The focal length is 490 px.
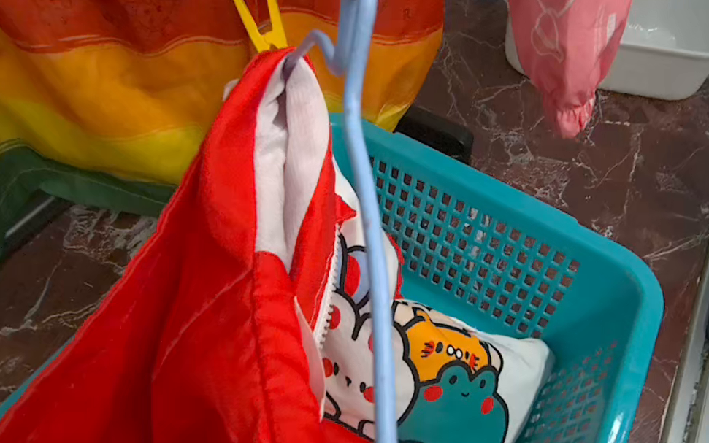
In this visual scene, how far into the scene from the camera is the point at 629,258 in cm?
29.1

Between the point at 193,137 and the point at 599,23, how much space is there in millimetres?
245

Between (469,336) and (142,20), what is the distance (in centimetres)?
25.9

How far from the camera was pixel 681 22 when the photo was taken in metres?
0.601

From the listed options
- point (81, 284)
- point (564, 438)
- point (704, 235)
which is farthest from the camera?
point (704, 235)

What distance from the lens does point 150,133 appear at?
1.031ft

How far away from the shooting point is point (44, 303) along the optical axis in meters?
0.400

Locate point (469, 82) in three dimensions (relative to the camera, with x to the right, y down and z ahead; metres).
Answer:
(0.135, -0.149, 0.568)

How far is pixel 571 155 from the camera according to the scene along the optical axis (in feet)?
1.636

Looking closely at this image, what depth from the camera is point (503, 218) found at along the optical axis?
0.324 metres

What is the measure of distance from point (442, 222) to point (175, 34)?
8.04 inches

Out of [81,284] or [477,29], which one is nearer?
[81,284]

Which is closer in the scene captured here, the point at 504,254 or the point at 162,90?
the point at 162,90

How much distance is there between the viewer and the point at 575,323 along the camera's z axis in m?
0.326

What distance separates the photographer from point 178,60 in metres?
0.304

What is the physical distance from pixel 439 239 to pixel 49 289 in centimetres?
31.1

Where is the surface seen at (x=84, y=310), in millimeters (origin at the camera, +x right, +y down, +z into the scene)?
(-209, 66, 396)
